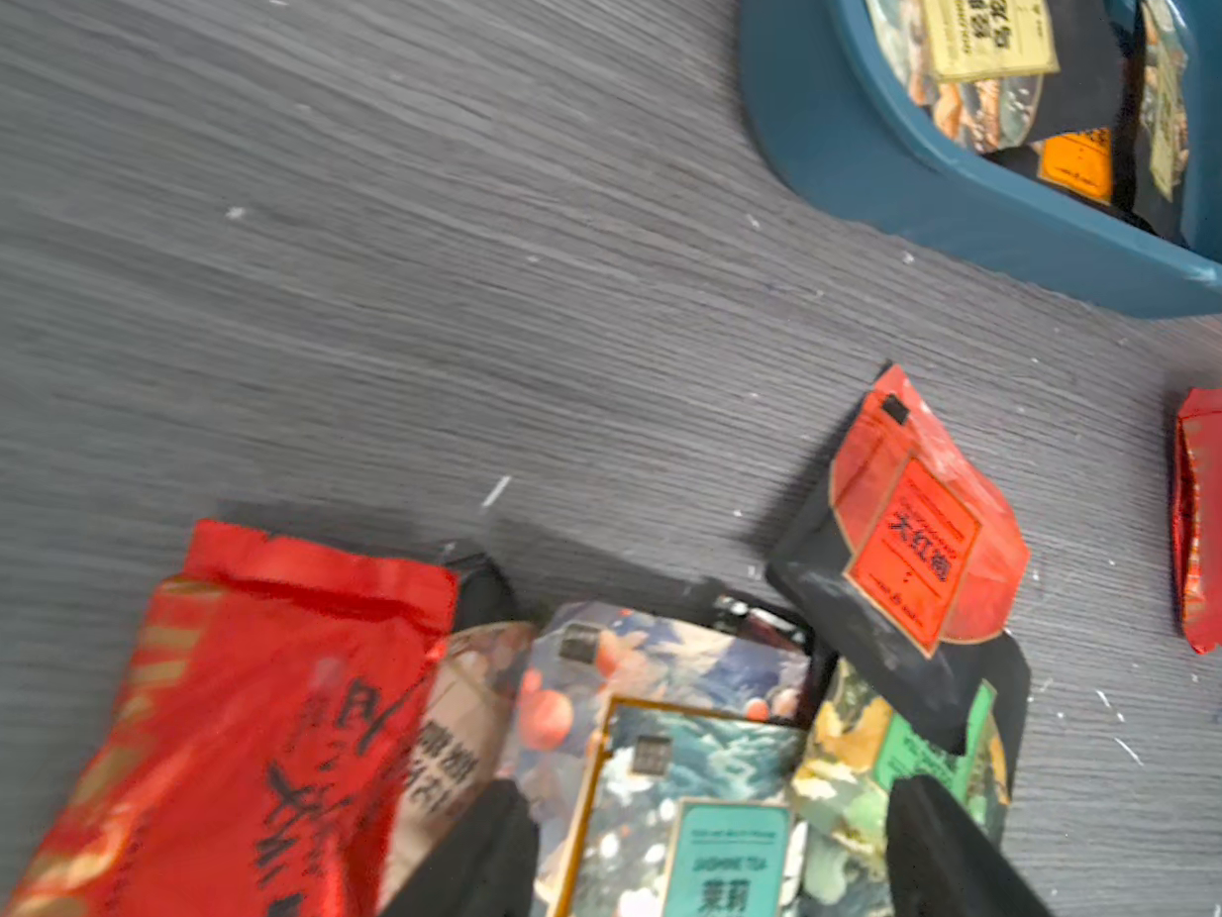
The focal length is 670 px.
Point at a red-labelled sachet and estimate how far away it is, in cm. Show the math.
Position in the image: (1219, 470)
Endpoints: (1218, 389), (1218, 647)
Size in pixels = 647 - 389 = 258 px
True size: about 10.3 cm
Depth = focal length * true size / size in pixels = 670 * 10.3 / 258 = 26.7 cm
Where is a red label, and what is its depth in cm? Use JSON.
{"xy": [909, 560], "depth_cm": 20.1}
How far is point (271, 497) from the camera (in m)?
0.147
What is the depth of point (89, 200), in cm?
13.5
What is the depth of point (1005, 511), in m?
0.230
